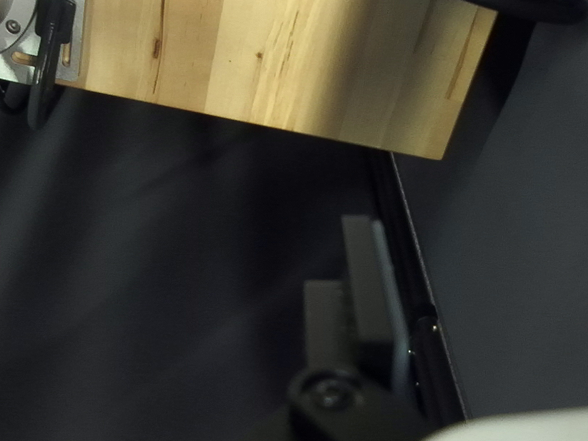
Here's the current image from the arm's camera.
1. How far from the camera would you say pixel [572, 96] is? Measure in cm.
approximately 63.3 centimeters
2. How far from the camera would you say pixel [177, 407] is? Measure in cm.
approximately 72.4 centimeters
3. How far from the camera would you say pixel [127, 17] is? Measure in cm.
approximately 54.1 centimeters
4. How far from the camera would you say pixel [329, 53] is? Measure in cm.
approximately 56.1 centimeters
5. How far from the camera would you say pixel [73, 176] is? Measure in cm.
approximately 95.4 centimeters
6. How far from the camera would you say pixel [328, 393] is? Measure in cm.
approximately 10.2 centimeters
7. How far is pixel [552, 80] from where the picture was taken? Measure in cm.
approximately 66.8 centimeters
